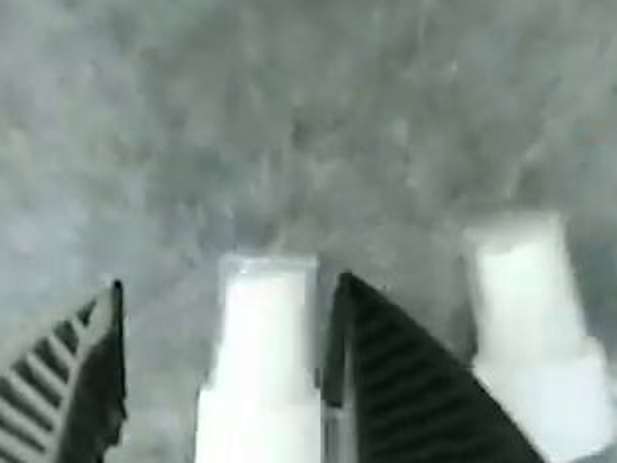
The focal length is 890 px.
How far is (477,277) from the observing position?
0.177 metres

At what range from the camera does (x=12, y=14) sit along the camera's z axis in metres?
0.170

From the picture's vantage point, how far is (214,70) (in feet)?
0.569

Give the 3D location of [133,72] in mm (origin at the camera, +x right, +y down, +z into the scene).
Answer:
(-34, -31, 172)

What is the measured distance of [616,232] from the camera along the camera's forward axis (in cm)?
18.4

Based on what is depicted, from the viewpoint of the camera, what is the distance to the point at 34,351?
11.3cm

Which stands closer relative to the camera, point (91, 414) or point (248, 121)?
point (91, 414)

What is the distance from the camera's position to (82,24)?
17.1 cm

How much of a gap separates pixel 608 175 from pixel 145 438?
10.5 centimetres

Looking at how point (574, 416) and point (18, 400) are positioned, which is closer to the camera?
point (18, 400)

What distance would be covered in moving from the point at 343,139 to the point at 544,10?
0.047 metres

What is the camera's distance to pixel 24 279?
172 mm

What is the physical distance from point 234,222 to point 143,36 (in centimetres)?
4.1

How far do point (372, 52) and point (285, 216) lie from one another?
1.43 inches

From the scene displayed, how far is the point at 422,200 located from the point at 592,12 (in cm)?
4.9

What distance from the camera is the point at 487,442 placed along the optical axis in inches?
3.85

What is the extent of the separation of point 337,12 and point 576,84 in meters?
0.049

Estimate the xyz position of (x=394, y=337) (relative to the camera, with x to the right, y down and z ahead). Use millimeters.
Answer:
(11, 14, 117)

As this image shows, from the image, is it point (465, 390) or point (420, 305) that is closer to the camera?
point (465, 390)

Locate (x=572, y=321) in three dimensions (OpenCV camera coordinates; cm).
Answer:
(4.9, 1.7, 17.2)

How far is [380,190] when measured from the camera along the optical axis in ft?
0.583
